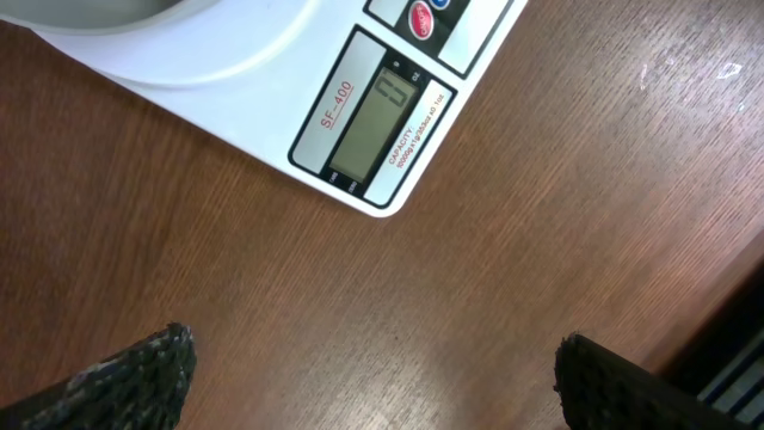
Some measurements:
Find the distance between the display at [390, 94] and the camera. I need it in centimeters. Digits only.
17.9
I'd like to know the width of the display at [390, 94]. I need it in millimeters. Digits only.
18
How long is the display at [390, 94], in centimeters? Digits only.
5.1
